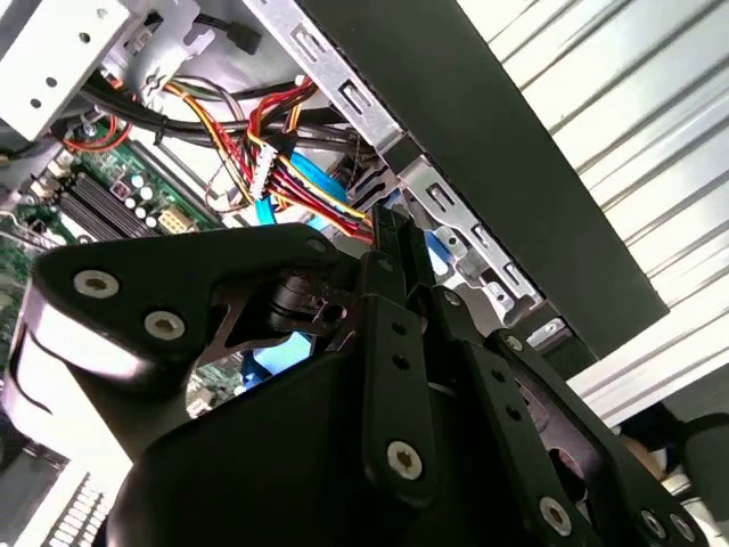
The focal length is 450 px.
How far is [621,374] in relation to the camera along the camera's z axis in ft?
1.38

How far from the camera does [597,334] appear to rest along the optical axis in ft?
0.62

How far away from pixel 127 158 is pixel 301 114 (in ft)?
0.47

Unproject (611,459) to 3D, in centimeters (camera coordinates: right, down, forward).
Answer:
(5.1, 3.9, 9.2)

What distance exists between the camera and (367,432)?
0.07 meters

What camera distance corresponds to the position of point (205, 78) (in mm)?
281

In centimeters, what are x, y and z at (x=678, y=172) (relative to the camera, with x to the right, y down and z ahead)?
(24.0, -7.5, 33.9)

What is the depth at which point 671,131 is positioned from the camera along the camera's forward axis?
0.33m

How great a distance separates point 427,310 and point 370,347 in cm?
4.5

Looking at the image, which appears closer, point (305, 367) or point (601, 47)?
point (305, 367)

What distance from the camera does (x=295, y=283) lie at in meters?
0.11

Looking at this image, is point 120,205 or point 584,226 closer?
point 584,226

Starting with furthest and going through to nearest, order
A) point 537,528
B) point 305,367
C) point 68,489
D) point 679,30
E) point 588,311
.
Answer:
1. point 68,489
2. point 679,30
3. point 588,311
4. point 305,367
5. point 537,528

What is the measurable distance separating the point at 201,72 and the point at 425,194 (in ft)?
0.69

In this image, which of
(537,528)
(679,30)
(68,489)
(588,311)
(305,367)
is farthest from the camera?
(68,489)

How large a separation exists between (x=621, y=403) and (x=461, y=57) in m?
0.42

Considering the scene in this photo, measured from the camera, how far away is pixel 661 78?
0.31 meters

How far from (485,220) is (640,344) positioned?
13.01 inches

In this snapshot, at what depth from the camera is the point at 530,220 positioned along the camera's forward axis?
166 mm

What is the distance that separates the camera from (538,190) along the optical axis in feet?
0.53

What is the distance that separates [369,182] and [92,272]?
0.694 ft

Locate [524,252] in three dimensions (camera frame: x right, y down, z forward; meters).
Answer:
(0.062, -0.007, 0.172)
